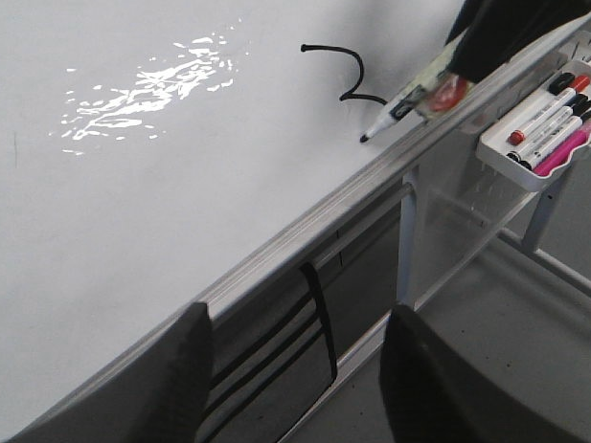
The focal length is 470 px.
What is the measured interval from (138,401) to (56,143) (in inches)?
8.29

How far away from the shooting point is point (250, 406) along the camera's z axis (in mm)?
482

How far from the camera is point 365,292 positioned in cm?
116.9

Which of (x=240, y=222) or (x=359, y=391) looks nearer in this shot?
(x=240, y=222)

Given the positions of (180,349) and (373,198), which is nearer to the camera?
(180,349)

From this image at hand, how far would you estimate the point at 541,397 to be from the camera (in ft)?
3.297

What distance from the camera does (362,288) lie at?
3.860 feet

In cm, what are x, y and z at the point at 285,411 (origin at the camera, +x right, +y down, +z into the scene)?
(-1.1, 22.3, 56.6)

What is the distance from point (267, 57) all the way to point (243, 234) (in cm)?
11.2

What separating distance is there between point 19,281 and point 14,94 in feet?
0.309

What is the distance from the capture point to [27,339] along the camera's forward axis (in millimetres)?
251

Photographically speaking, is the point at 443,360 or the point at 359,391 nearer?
the point at 443,360

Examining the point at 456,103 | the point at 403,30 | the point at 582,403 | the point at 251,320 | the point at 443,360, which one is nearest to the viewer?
the point at 443,360

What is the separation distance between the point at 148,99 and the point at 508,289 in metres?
1.100

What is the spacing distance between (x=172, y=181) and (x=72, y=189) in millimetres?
52

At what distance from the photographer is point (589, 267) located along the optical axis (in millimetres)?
1158

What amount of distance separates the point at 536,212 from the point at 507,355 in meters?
0.323

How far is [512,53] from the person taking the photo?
25.0cm

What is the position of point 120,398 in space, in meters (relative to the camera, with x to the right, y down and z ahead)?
(-0.026, 0.026, 0.073)

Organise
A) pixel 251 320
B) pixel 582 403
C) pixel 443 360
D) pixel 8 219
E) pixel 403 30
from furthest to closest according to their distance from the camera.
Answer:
1. pixel 582 403
2. pixel 251 320
3. pixel 403 30
4. pixel 8 219
5. pixel 443 360

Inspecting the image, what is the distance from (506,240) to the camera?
3.822ft

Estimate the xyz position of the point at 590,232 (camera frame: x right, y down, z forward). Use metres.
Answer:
(0.752, 0.026, 1.213)

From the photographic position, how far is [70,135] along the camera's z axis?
0.811 feet
